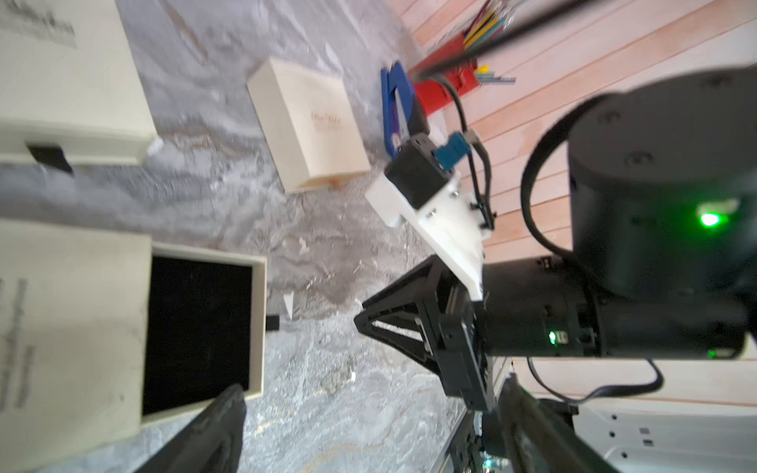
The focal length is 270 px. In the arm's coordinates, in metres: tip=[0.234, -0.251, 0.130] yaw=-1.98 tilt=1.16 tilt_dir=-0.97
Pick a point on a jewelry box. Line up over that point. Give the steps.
Jewelry box: at (74, 327)
Where the gripper would land: (251, 383)
Gap right in the picture ≈ -0.075 m
Gap up in the picture ≈ 0.020 m
Picture right, in the arm's axes = (cos(yaw), sin(yaw)) = (cos(-1.98), sin(-1.98)) = (-0.398, -0.917)
Picture up, in the arm's axes = (-sin(yaw), cos(yaw)) = (0.917, -0.398)
Move = gap right × picture right + gap up × picture up = -0.075 × (-0.398, -0.917) + 0.020 × (0.917, -0.398) = (0.048, 0.061) m
Goal = tip + move = (0.234, -0.251) + (0.048, 0.061) = (0.282, -0.190) m
Distance to move = √(0.048² + 0.061²) = 0.078 m
Already lined up (within 0.02 m)? 0.078 ≥ 0.02, so no
